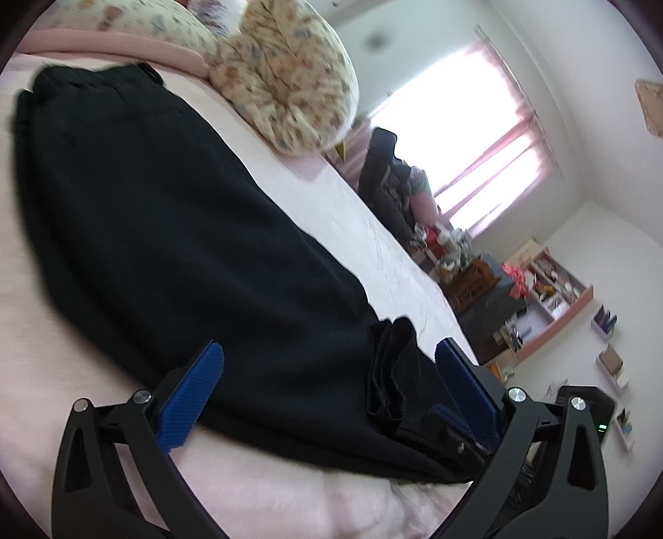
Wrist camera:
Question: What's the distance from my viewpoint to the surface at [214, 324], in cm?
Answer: About 12.8 centimetres.

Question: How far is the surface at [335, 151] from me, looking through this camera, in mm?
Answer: About 1976 millimetres.

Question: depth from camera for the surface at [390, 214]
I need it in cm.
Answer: About 165.6 centimetres.

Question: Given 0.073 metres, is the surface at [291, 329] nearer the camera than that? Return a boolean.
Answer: False

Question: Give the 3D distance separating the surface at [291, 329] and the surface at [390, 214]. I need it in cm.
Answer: About 159.0 centimetres.

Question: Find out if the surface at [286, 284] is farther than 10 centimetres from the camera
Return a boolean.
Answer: True

